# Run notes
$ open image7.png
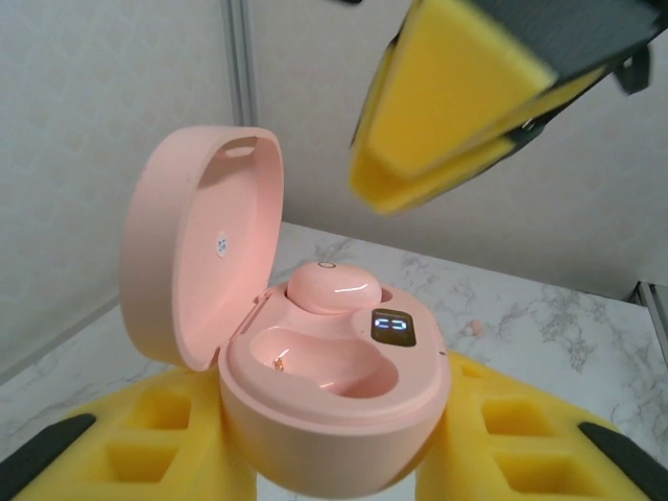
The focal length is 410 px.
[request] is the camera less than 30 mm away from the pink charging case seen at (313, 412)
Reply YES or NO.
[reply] NO
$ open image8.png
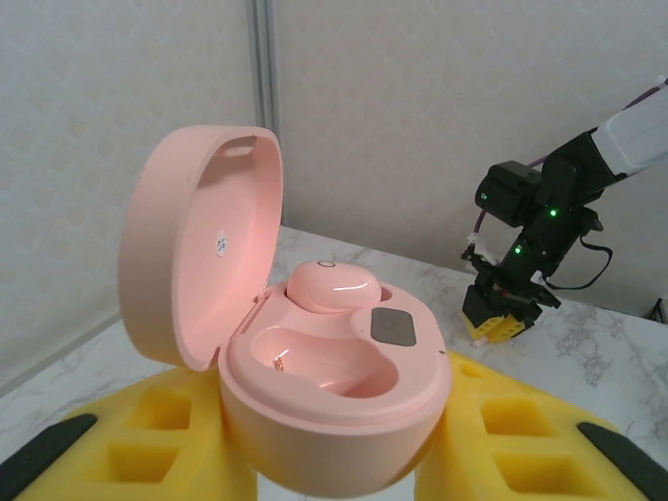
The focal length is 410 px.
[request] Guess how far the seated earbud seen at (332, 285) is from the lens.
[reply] About 86 mm
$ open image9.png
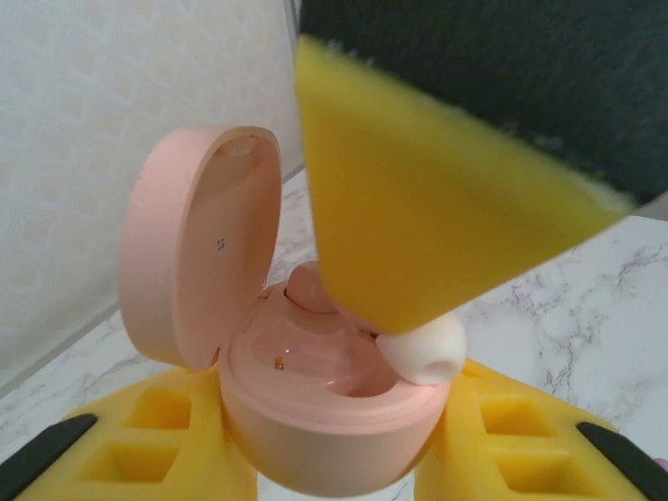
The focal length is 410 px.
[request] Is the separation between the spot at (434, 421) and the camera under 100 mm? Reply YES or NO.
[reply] YES
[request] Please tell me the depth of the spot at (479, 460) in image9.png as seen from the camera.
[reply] About 52 mm
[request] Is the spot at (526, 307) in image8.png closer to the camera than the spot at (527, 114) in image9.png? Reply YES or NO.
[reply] NO
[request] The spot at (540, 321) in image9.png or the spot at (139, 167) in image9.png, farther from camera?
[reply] The spot at (139, 167) in image9.png
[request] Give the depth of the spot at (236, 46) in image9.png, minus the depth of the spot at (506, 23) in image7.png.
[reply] 514 mm
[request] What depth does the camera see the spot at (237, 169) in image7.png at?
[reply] About 100 mm
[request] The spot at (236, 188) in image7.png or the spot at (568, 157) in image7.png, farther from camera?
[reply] The spot at (568, 157) in image7.png
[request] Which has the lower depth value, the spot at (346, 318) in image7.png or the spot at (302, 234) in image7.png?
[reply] The spot at (346, 318) in image7.png
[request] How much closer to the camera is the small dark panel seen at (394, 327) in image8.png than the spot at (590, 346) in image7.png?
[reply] 446 mm
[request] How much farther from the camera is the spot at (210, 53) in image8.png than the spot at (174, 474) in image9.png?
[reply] 610 mm
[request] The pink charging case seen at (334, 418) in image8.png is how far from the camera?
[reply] About 53 mm
